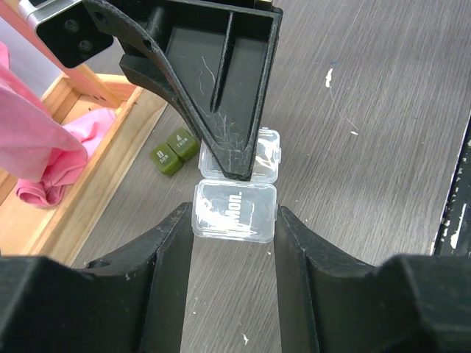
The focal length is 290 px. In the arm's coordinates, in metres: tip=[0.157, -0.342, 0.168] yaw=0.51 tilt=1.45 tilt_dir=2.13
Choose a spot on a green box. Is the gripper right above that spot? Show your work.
Green box: at (163, 156)
Spot straight below the gripper: (231, 210)
Error right in the picture ≈ -0.140 m
Error up in the picture ≈ 0.153 m
Picture right, in the arm's axes = (cos(yaw), sin(yaw)) = (cos(0.51), sin(0.51)) = (0.873, 0.488)
Picture up, in the arm's axes = (-sin(yaw), cos(yaw)) = (-0.488, 0.873)
Move = error right · picture right + error up · picture up = -0.140 · (0.873, 0.488) + 0.153 · (-0.488, 0.873) = (-0.197, 0.065) m
Goal = tip + move = (0.157, -0.342) + (-0.197, 0.065) = (-0.040, -0.277) m
Distance to move = √((-0.197)² + 0.065²) = 0.207 m
Lined up (within 0.02 m)? 0.207 ≥ 0.02, so no
